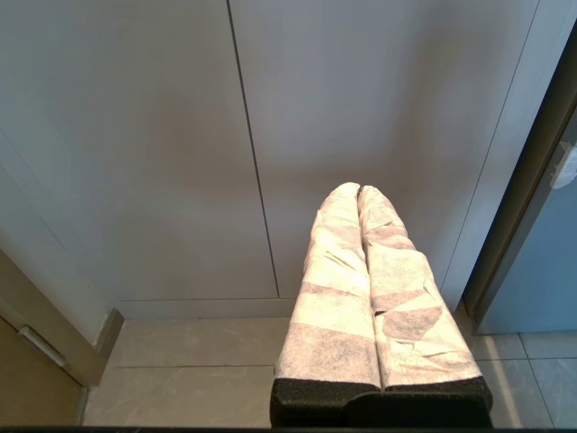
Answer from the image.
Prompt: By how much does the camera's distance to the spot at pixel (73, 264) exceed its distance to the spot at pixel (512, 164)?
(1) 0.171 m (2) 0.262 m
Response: 2

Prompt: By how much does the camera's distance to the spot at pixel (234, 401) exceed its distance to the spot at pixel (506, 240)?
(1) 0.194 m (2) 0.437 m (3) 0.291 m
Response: 1

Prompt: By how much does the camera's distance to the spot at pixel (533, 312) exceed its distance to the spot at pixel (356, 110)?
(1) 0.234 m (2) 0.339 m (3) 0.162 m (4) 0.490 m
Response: 2

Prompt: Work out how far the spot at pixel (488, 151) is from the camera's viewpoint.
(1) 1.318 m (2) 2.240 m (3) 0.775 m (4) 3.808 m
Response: 3

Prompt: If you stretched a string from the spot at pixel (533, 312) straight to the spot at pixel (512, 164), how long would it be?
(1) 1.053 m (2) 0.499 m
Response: 2

